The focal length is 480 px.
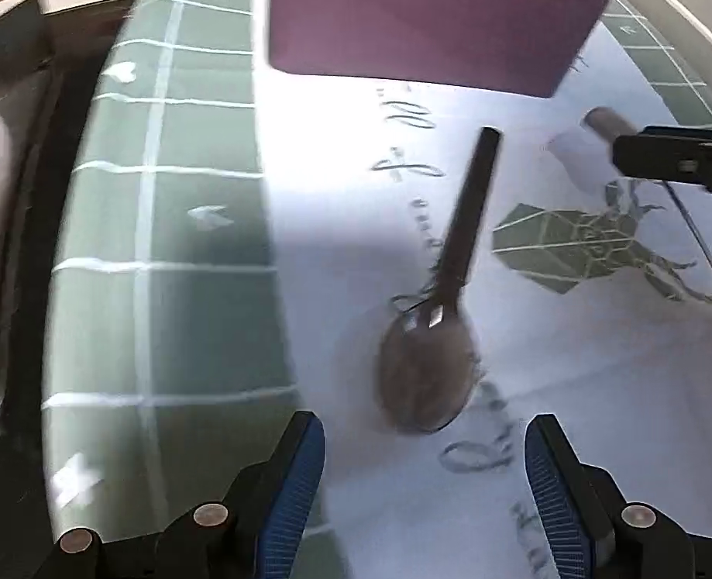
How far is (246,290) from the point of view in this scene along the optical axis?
167 millimetres

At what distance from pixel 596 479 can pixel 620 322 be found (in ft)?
0.434

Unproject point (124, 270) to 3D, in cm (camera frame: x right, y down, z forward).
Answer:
(-8.1, -0.7, 15.1)

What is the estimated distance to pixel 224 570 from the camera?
6.9 centimetres

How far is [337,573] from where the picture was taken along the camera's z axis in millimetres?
122

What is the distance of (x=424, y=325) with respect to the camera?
0.172m

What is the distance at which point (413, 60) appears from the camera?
0.235 m

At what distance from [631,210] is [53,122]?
30.5 cm

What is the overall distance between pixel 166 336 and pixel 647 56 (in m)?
0.415

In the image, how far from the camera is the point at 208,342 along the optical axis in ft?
0.497

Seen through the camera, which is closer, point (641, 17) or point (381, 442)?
point (381, 442)

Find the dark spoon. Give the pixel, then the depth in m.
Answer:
(428, 370), 0.162 m

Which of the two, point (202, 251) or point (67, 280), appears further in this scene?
point (202, 251)

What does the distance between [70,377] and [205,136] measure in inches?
4.74

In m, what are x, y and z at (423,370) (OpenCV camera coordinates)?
(0.023, 0.028, 0.162)

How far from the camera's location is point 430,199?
0.674 feet

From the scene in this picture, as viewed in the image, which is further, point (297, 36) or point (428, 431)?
point (297, 36)

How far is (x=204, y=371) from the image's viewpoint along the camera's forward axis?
0.146m
